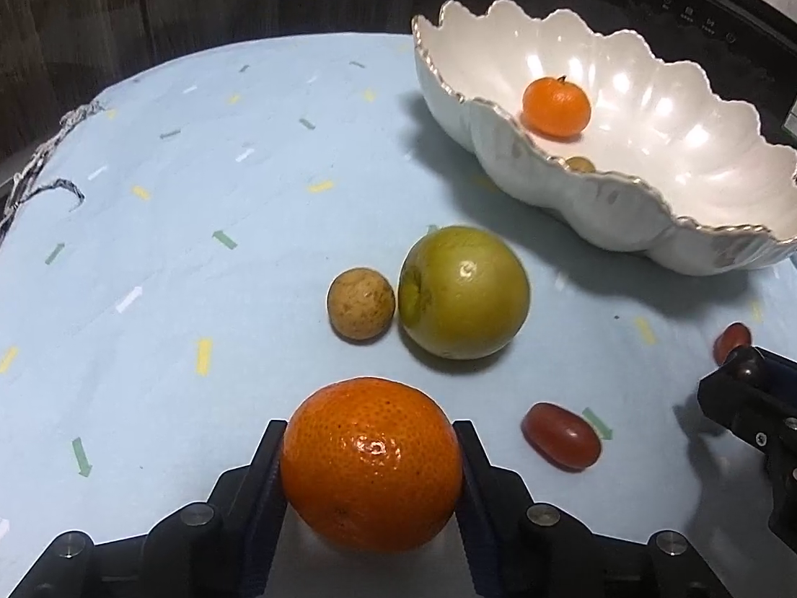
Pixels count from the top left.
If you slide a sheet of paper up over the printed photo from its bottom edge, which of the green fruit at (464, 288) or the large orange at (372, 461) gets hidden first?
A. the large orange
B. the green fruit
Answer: A
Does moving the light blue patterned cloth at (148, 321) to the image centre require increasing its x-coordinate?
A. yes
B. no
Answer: A
